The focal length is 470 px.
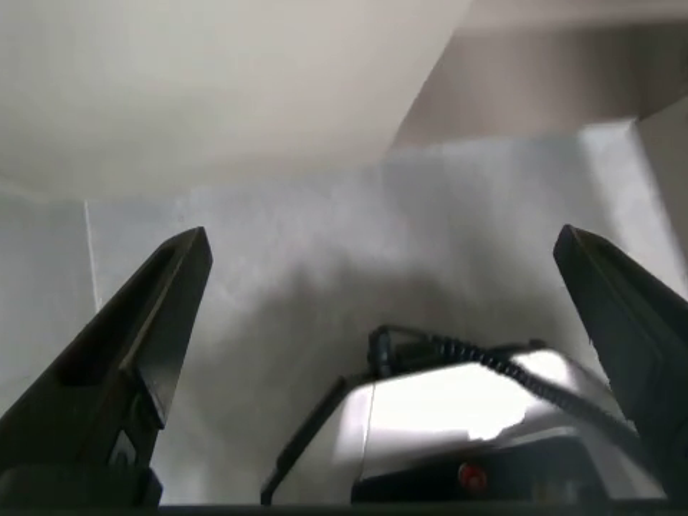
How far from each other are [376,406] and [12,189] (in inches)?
16.93

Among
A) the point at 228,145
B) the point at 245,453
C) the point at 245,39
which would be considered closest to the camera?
the point at 245,39

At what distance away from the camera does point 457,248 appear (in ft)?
2.48

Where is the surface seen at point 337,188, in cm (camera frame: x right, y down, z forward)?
(-1.0, -11.0, 74.3)

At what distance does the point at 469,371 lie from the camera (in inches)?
19.30

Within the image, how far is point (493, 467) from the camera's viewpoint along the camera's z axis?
1.608 ft

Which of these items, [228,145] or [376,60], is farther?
[228,145]

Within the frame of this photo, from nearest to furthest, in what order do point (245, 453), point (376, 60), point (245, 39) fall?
1. point (245, 39)
2. point (376, 60)
3. point (245, 453)

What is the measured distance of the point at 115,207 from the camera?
70.9cm

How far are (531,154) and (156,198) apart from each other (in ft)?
2.00

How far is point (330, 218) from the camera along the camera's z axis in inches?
29.09

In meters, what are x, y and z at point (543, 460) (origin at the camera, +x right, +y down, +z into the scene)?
(0.217, 0.220, 0.494)

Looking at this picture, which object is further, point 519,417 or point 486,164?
point 486,164

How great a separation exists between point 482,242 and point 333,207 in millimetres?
250

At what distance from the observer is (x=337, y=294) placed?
2.408ft

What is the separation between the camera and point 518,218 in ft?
2.51

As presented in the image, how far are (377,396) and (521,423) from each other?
161 millimetres

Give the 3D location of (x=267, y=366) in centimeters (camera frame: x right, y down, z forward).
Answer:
(-11.8, 16.7, 71.9)

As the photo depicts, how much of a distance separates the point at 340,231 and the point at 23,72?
51.5cm

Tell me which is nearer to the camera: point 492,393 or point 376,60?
point 376,60

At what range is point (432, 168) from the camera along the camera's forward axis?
759mm

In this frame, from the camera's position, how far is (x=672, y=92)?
0.58 meters

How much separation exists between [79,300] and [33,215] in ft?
0.47
